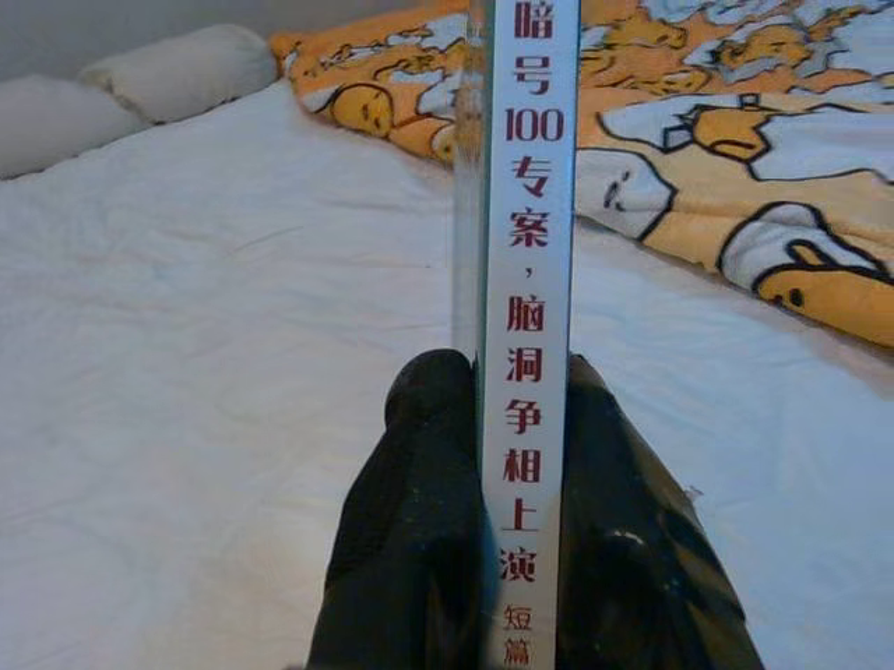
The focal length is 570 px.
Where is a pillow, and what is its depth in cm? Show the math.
Position in the image: (169, 80)
Endpoints: (116, 97), (268, 49)
Apparent span = √((268 - 116)² + (97 - 49)²) = 159 px
Actual span ≈ 27.2 cm
Distance = focal length × actual span / apparent span = 570 × 27.2 / 159 = 97.5 cm
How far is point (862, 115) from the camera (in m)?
0.452
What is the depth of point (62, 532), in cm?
35.0
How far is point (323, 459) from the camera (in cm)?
35.7
